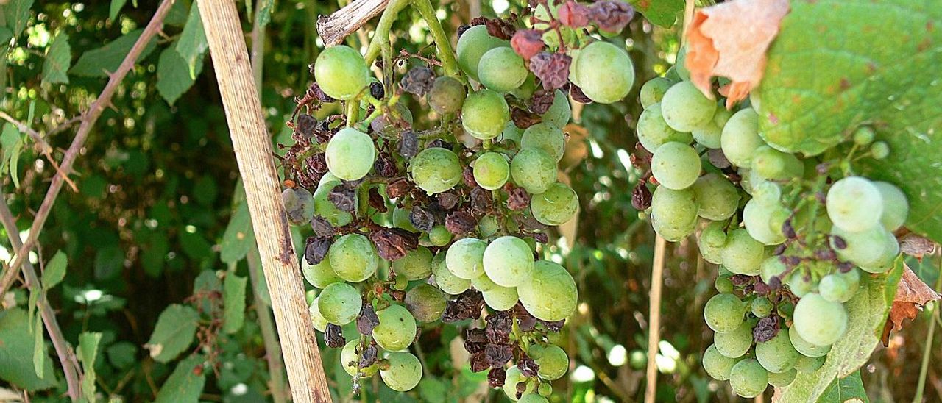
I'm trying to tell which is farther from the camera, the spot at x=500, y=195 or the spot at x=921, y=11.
The spot at x=500, y=195.

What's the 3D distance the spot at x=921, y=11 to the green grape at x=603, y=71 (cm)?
Roughly 7.2 centimetres.

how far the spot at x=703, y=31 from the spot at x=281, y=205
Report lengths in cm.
Roughly 11.7 centimetres.

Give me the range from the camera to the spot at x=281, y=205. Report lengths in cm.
Roughly 32.3 centimetres.

